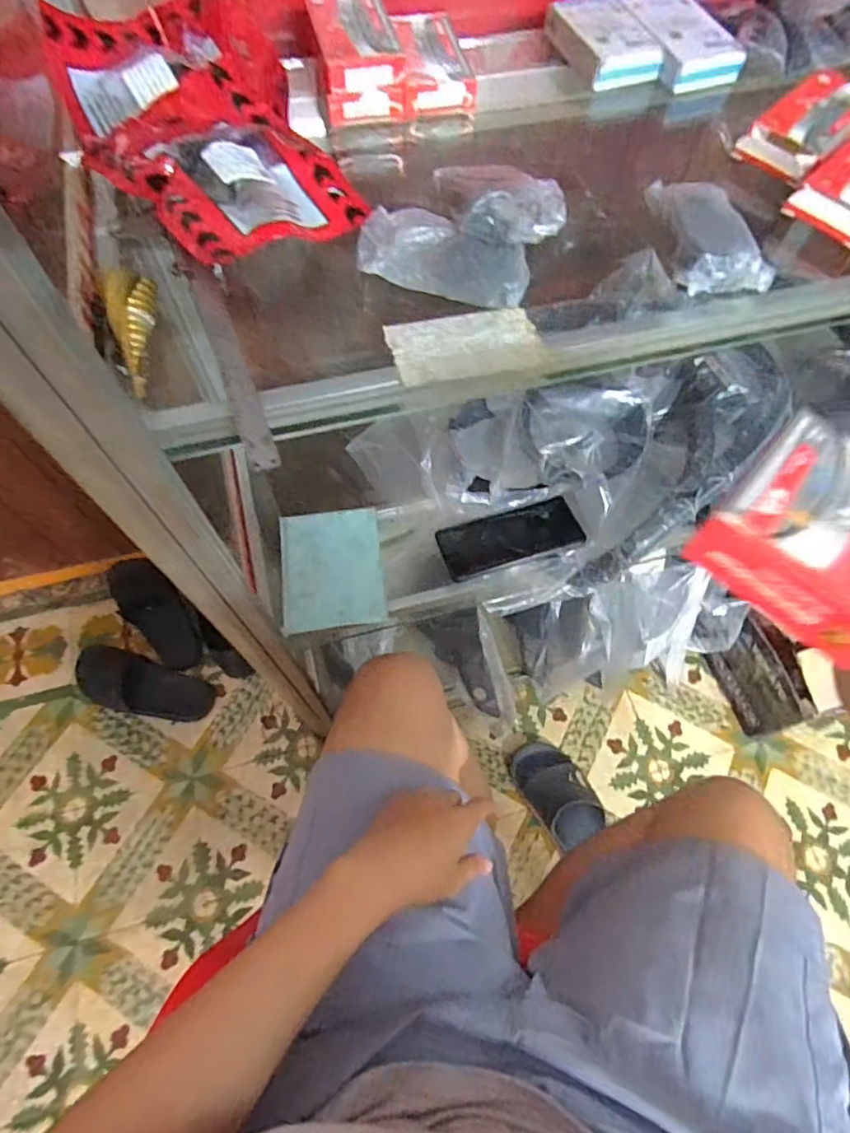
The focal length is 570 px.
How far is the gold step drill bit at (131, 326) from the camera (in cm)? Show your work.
Edge pixels: (137, 274), (137, 398)
Physical size: about 7.0 cm
Size in pixels = 398 - 274 = 124 px
Distance = focal length * physical size / size in pixels = 570 * 7.0 / 124 = 32.2 cm
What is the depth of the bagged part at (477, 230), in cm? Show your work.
Edge pixels: (360, 229), (562, 229)
Physical size: about 12.4 cm
Size in pixels = 562 - 360 = 202 px
Distance = focal length * physical size / size in pixels = 570 * 12.4 / 202 = 35.0 cm
